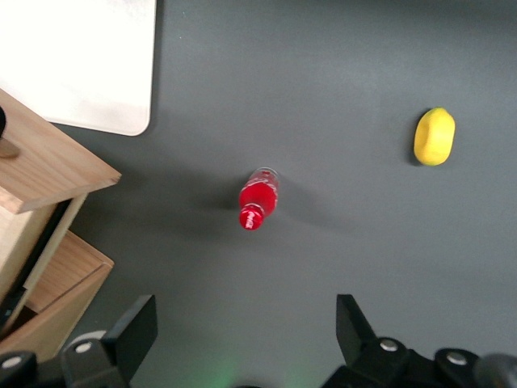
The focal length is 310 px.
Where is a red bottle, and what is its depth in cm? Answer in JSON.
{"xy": [259, 193], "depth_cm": 41.0}
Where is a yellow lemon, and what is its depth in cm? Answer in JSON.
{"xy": [435, 128], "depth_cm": 45.0}
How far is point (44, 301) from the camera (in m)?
0.462
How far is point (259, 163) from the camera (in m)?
0.534
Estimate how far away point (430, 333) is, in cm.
59.0
